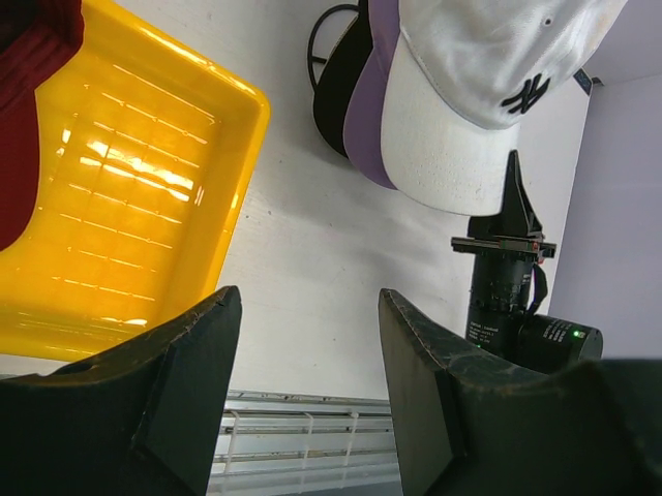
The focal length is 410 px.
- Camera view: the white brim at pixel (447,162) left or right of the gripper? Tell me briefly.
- Easy: right.
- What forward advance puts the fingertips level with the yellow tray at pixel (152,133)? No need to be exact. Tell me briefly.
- Looks like 22 centimetres.
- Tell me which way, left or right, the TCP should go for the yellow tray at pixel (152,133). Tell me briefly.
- I'd say left.
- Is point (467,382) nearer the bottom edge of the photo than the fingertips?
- Yes.
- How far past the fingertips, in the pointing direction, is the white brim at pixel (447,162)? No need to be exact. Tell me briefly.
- Estimated 19 centimetres.
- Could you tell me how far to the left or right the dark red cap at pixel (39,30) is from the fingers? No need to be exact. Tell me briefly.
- I'd say 20 centimetres to the left.
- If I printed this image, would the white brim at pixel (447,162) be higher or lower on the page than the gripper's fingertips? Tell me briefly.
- The white brim at pixel (447,162) is higher in the image.
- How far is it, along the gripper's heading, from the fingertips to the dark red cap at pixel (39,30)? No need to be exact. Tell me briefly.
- 22 centimetres from the fingertips.
